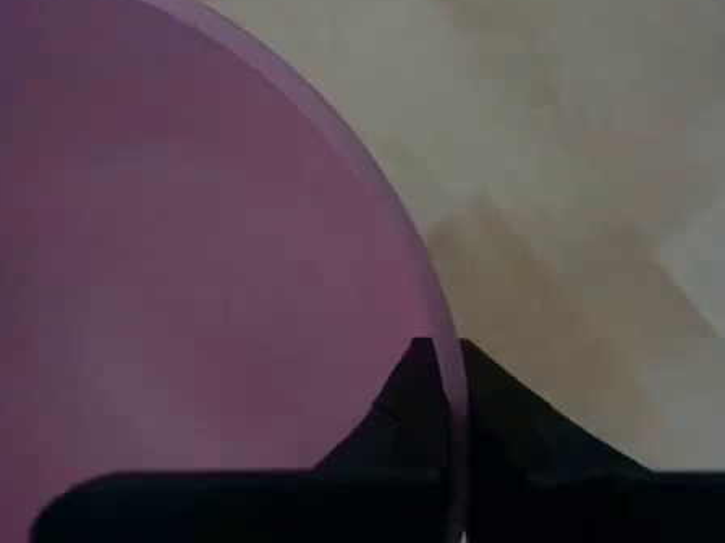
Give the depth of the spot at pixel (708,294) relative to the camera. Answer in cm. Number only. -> 22.5
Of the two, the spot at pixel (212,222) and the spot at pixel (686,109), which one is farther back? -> spot at pixel (686,109)
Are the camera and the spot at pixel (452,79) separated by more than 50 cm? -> No
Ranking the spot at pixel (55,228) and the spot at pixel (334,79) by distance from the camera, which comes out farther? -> spot at pixel (334,79)
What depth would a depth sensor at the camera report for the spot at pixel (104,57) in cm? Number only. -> 11.1
